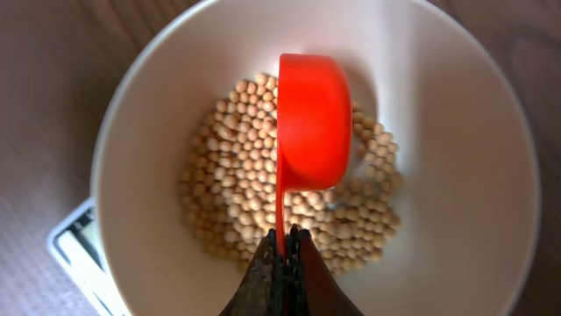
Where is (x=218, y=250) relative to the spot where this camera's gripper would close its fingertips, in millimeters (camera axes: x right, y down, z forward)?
(-33, 18, 64)

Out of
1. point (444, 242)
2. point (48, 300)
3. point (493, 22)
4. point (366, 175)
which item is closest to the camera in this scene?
point (444, 242)

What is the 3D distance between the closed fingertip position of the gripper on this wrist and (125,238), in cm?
6.4

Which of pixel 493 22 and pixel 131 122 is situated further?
pixel 493 22

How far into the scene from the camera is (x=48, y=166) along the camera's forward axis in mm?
198

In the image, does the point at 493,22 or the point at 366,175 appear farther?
the point at 493,22

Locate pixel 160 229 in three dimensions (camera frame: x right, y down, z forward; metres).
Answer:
(-0.056, 0.035, 0.135)

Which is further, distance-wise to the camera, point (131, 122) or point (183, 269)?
point (183, 269)

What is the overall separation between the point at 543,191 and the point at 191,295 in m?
0.26

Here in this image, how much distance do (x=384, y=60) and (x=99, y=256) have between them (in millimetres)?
204

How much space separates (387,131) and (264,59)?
81 millimetres

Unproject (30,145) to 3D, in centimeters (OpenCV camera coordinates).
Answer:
(-17.4, -0.8, 19.8)

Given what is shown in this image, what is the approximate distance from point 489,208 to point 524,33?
18.7 centimetres

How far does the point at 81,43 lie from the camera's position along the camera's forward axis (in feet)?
0.66

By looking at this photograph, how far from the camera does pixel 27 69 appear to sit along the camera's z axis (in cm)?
20.0

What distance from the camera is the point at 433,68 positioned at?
124mm

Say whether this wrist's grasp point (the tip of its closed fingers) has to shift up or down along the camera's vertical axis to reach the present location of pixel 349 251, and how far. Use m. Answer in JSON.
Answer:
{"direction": "down", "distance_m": 0.020}

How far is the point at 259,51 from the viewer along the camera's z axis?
133 millimetres

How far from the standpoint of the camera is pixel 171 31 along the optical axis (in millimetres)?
104

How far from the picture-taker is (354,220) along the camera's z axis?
163mm

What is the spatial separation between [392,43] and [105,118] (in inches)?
7.49

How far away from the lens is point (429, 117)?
0.451ft

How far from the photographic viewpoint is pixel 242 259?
0.524 feet

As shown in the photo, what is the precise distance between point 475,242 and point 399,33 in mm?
96

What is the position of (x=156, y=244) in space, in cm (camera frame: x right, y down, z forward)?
(-5.5, 4.0, 12.9)

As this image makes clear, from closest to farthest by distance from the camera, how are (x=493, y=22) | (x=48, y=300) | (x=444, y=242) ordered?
1. (x=444, y=242)
2. (x=48, y=300)
3. (x=493, y=22)

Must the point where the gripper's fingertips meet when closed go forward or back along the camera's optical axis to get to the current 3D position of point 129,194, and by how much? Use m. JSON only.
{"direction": "forward", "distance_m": 0.022}
